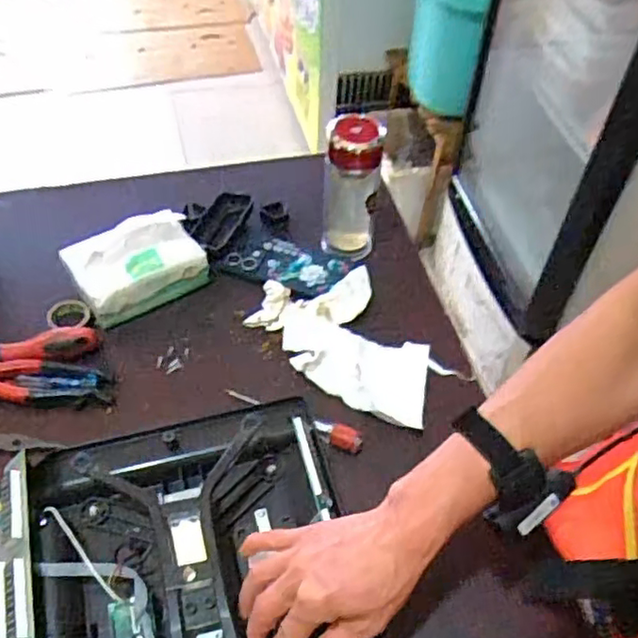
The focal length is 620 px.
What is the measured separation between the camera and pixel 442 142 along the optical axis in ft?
5.678

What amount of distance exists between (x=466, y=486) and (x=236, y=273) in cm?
46.1

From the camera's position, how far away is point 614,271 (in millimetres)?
1243

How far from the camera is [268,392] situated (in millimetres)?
687

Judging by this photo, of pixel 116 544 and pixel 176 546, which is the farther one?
pixel 116 544

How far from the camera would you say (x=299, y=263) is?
80.9 cm

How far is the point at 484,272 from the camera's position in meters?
1.560

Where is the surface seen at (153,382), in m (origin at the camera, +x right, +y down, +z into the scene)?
(-0.184, 0.076, 0.690)

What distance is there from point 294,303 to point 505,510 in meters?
0.387

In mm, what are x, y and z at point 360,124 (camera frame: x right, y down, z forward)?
(48, -207, 742)

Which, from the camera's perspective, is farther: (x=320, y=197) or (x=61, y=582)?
(x=320, y=197)

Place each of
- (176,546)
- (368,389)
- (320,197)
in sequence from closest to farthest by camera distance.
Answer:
(176,546)
(368,389)
(320,197)

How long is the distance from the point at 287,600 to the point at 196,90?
7.339 feet

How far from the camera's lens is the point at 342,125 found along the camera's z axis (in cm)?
73.8

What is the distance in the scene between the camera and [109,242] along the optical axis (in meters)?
0.718

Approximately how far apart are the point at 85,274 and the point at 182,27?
90.55 inches

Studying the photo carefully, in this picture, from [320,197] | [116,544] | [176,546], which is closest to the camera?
[176,546]

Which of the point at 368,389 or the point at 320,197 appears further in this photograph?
the point at 320,197

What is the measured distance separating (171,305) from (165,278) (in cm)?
3.6

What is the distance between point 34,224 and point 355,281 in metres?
0.463

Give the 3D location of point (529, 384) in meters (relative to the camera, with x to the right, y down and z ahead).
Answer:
(0.145, 0.048, 0.418)

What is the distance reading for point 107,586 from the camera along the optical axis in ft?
1.623

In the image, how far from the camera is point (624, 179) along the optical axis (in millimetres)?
1141
